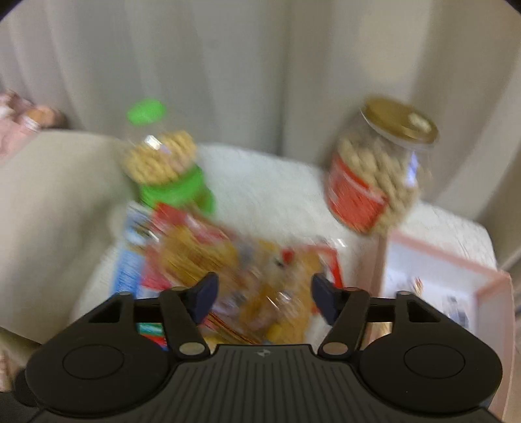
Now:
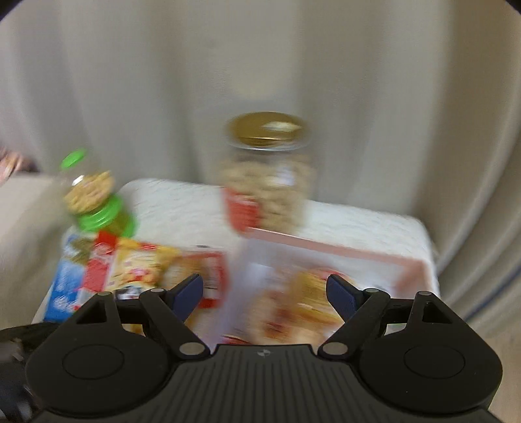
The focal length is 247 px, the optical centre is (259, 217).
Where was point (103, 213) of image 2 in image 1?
[185, 186]
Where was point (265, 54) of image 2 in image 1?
[398, 40]
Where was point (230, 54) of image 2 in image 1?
[365, 28]
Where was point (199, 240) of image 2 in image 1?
[303, 229]
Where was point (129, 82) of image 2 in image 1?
[221, 29]
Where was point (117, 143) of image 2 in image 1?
[190, 99]
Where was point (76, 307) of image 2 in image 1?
hidden
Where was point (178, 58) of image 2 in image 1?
[294, 15]
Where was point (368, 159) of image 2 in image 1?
[465, 167]
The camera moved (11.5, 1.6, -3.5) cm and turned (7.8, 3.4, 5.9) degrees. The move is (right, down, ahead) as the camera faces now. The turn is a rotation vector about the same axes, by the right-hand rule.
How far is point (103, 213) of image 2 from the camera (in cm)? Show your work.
Same point in image 1: (185, 186)
Lens distortion: too large to triangulate
Depth by eye ~ 28.1 cm
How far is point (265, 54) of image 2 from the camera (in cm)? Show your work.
Same point in image 1: (398, 40)
Lens distortion: too large to triangulate
Depth by eye ~ 25.4 cm
